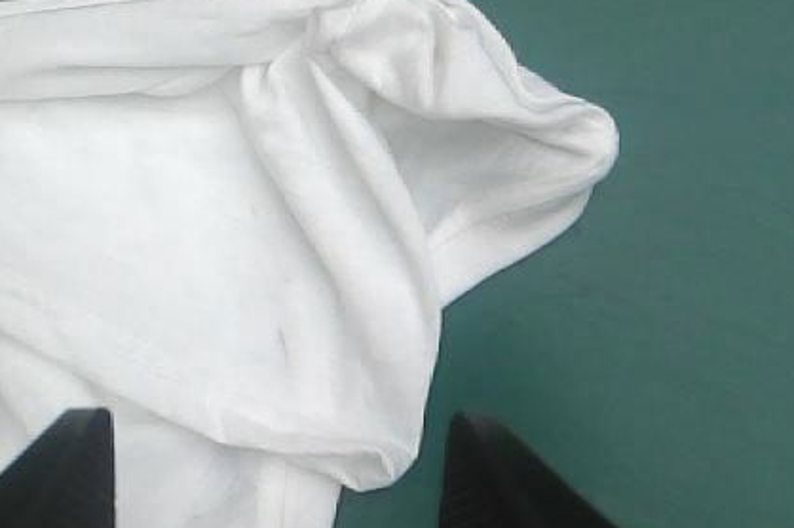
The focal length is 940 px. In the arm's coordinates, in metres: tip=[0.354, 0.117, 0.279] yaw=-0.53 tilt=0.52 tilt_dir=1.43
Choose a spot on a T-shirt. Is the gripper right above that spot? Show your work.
T-shirt: pixel (177, 236)
Where the gripper would land: (391, 400)
Error right in the image ~ -0.072 m
Error up in the image ~ 0.054 m
Image right, in the arm's axes = (cos(yaw), sin(yaw)) = (cos(-0.53), sin(-0.53)) = (0.863, -0.506)
Image up, in the arm's axes = (-sin(yaw), cos(yaw)) = (0.506, 0.863)
Move = error right * image right + error up * image up = -0.072 * (0.863, -0.506) + 0.054 * (0.506, 0.863) = (-0.035, 0.083) m
Target = tip + move = (0.354, 0.117) + (-0.035, 0.083) = (0.319, 0.200) m
Distance to move = sqrt((-0.035)**2 + 0.083**2) = 0.090 m
Lined up (within 0.02 m)? 0.090 >= 0.02, so no
